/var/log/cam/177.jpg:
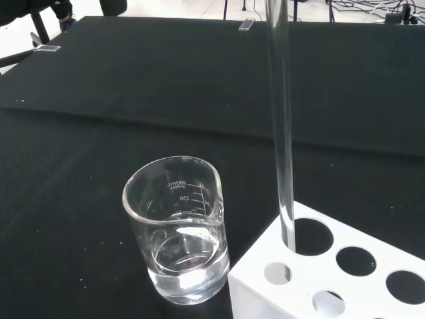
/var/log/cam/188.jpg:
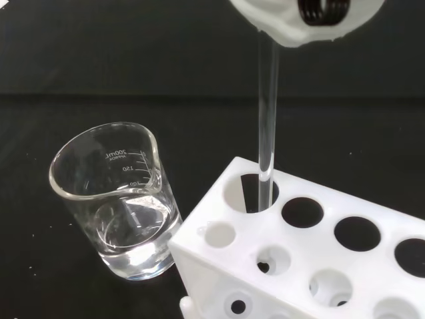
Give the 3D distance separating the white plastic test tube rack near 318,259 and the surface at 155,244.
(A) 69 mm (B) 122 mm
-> B
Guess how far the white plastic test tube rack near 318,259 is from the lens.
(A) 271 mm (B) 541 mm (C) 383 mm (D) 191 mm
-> D
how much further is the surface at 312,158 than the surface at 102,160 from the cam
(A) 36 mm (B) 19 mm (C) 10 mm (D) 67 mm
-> D
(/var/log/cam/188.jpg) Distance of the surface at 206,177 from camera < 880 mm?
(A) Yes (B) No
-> A
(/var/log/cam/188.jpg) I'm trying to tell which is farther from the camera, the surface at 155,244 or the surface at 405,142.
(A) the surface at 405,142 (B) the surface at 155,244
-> A
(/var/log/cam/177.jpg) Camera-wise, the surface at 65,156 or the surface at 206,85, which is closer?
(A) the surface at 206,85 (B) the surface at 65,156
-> B
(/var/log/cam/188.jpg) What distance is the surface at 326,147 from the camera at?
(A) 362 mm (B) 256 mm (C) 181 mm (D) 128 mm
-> A
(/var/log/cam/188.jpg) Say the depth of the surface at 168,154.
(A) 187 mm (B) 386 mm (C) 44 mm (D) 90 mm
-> B
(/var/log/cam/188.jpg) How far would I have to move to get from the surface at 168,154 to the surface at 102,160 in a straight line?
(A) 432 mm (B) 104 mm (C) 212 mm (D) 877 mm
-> B
